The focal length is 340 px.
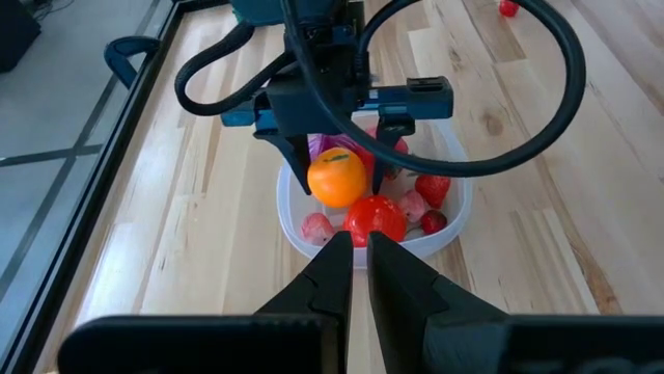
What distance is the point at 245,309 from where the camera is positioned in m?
0.308

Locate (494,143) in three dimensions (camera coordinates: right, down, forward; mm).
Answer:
(170, -49, 356)

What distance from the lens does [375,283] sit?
91mm

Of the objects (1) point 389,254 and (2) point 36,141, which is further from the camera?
(2) point 36,141

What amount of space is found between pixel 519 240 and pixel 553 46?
28.4 centimetres

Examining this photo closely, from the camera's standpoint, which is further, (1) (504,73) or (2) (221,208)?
(1) (504,73)

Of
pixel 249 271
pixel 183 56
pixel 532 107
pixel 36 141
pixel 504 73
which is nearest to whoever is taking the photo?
pixel 249 271

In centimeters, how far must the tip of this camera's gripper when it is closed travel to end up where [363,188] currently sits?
18.6

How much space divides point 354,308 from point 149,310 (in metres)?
0.200

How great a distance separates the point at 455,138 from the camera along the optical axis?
34.5cm

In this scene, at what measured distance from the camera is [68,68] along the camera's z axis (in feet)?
8.200

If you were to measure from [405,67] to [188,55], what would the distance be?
1.233 ft

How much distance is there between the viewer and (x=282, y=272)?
0.321 meters

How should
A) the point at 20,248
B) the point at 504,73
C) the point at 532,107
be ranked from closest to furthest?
the point at 532,107
the point at 504,73
the point at 20,248

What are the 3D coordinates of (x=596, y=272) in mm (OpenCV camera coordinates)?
(211, 66, 268)

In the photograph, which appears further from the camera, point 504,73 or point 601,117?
point 504,73

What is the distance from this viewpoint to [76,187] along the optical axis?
1757 millimetres

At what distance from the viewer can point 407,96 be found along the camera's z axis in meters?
0.254

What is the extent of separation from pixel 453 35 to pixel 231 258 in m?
0.415

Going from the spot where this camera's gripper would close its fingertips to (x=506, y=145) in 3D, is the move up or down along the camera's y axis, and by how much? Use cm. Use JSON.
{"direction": "up", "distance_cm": 6.6}

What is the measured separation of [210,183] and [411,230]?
24.4 cm

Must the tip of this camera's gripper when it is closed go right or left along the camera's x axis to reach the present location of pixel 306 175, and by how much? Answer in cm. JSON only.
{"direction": "left", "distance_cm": 3.5}

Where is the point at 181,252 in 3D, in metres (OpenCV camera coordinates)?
(-0.163, 0.066, 0.354)

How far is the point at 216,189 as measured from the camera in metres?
0.394

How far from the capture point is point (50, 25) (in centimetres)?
299.6

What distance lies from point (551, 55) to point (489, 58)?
7.2 centimetres

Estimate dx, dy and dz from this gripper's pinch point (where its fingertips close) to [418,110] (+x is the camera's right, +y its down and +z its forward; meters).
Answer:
(0.053, -0.079, 0.143)
